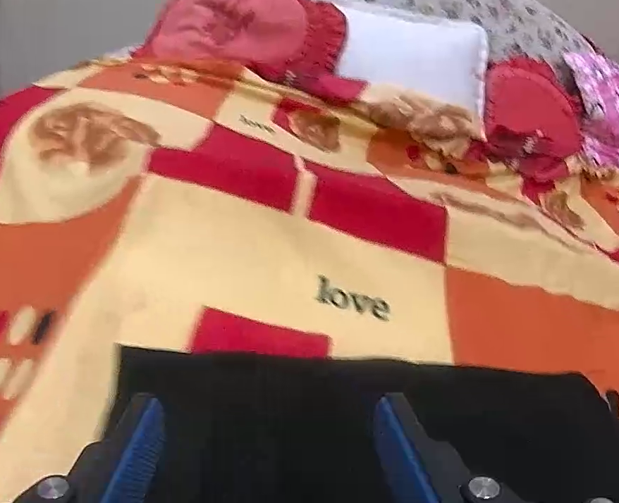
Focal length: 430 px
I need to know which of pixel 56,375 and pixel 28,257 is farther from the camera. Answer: pixel 28,257
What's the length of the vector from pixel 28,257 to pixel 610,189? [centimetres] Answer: 110.8
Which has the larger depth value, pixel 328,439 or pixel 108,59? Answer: pixel 108,59
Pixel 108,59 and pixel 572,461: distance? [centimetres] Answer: 93.3
